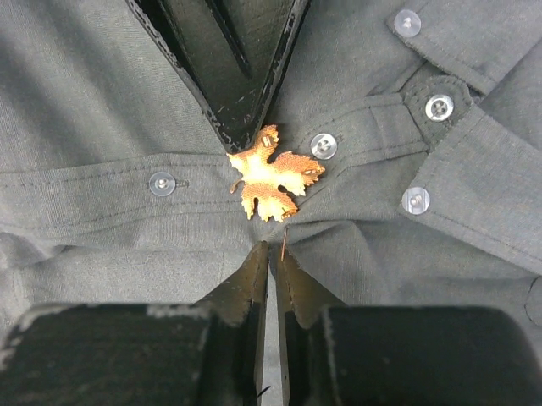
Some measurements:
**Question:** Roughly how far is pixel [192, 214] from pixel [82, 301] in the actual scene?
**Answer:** ~3in

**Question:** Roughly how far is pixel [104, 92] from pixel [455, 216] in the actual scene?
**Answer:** ~6in

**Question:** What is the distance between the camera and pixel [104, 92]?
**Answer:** ~6in

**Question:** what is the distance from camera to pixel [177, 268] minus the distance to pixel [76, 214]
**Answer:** ~1in

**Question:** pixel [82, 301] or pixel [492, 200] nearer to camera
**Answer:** pixel [492, 200]

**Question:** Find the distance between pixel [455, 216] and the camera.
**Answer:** ~6in

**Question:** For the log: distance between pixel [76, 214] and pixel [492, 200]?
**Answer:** ~7in

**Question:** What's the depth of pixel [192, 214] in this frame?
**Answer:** ~6in

